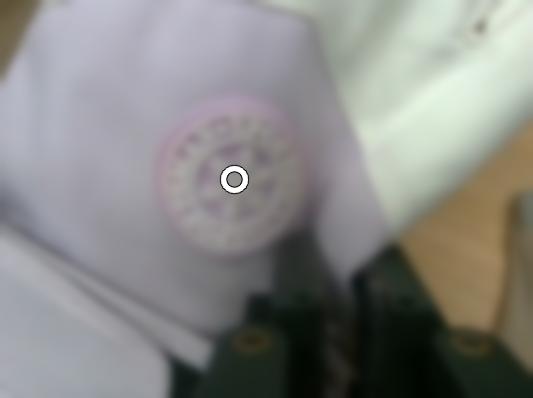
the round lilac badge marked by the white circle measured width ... 1.1 inches
